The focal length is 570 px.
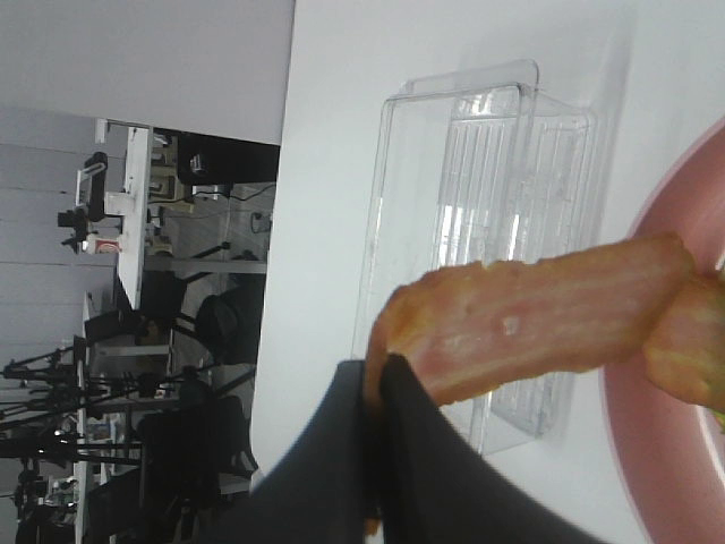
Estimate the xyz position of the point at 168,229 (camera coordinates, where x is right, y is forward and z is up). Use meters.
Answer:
(-1.815, 5.307, 0.200)

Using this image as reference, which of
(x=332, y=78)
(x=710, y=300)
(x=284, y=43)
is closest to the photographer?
(x=710, y=300)

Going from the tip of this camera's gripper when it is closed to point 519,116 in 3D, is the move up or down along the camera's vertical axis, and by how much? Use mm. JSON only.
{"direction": "up", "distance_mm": 92}

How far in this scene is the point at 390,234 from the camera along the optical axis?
0.393 m

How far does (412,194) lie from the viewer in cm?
41.2

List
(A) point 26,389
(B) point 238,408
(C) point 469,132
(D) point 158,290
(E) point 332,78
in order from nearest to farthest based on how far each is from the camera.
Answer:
(C) point 469,132, (E) point 332,78, (B) point 238,408, (D) point 158,290, (A) point 26,389

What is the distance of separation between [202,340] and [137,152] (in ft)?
3.232

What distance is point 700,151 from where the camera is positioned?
200 millimetres

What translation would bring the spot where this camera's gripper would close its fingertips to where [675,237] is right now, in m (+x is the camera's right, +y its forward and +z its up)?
(0.118, 0.095, 0.036)

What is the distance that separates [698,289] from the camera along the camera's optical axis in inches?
7.78

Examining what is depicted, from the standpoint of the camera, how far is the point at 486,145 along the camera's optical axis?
0.350 meters

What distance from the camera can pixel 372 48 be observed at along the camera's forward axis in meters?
0.493

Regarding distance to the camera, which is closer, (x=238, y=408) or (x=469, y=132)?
(x=469, y=132)

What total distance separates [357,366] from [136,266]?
2.138m

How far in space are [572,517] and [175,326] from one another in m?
3.027

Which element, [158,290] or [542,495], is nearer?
[542,495]

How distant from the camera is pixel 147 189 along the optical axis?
2.069 metres

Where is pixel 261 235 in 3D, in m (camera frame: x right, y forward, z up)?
(-0.553, 3.082, 0.086)

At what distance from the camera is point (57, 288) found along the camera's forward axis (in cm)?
471.9

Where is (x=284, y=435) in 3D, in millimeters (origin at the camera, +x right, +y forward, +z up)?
(-85, 619, -201)

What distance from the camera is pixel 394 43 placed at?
458 millimetres

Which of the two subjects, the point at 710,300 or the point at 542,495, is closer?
the point at 710,300

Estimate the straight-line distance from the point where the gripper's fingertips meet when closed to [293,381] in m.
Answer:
0.503

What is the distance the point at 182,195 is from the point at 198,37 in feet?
14.079

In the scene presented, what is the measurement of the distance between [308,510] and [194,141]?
1.475m

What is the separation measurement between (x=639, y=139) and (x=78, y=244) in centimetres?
247.5

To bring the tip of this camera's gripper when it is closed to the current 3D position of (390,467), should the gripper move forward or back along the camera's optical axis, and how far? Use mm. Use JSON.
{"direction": "back", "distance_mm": 30}
